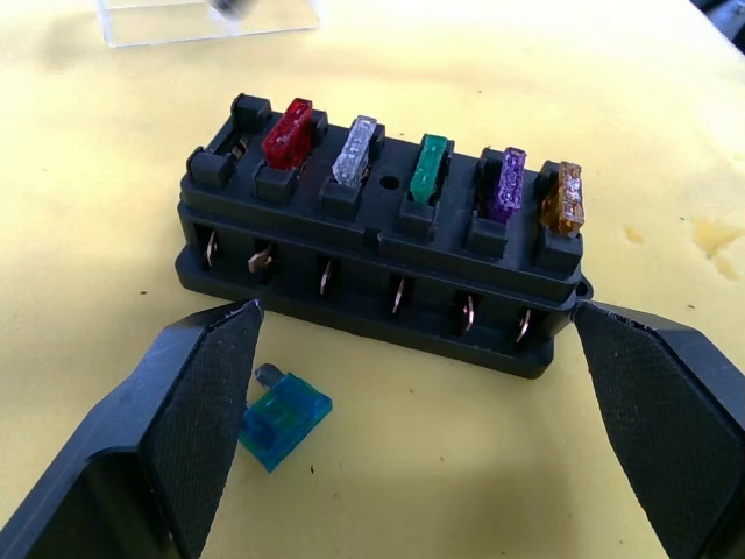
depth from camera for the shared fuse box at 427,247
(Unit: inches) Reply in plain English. In camera coordinates, the shared fuse box at 427,247 has a depth of 4.0 inches.
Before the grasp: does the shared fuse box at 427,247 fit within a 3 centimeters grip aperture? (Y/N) N
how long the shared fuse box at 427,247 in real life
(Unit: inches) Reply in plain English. Judging from the image, the shared fuse box at 427,247 is about 3.6 inches long.
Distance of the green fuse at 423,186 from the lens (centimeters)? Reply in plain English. The camera sees the green fuse at 423,186 at a depth of 10.2 centimeters.
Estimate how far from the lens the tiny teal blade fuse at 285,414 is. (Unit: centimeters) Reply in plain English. The camera sees the tiny teal blade fuse at 285,414 at a depth of 9.9 centimeters.
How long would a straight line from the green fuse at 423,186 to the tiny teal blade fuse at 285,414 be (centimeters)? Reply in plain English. The green fuse at 423,186 and the tiny teal blade fuse at 285,414 sit about 5.8 centimeters from each other.
